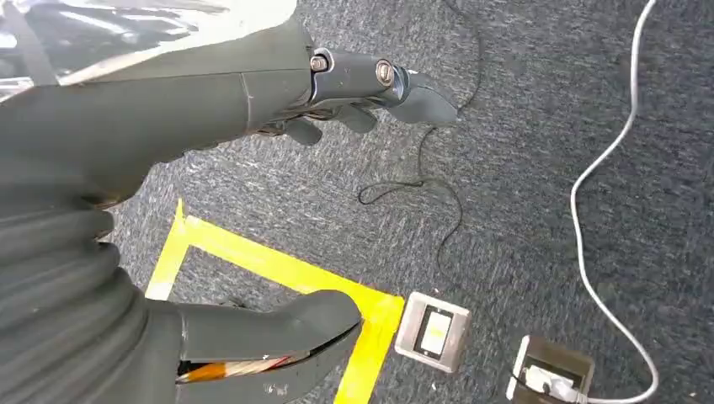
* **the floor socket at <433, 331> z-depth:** 0.702 metres.
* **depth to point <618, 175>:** 0.674 metres.
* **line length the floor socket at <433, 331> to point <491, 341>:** 0.109 metres.
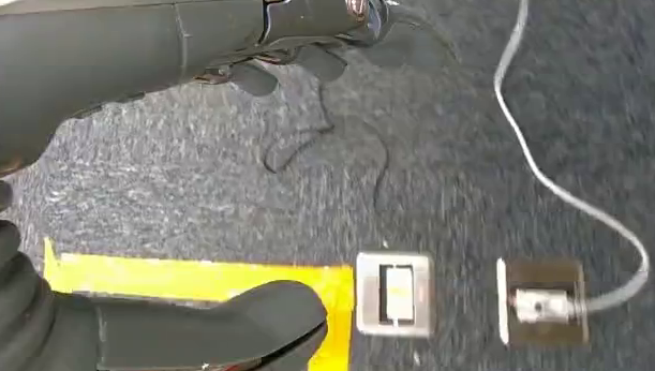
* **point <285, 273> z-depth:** 0.782 metres.
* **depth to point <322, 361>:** 0.738 metres.
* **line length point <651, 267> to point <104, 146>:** 0.967 metres.
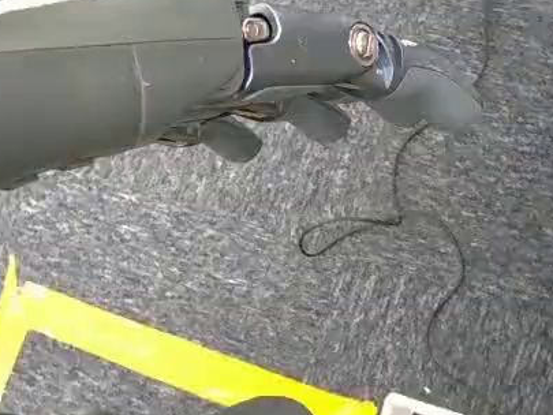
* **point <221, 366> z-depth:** 0.784 metres.
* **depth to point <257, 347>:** 0.776 metres.
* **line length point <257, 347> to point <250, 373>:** 0.035 metres.
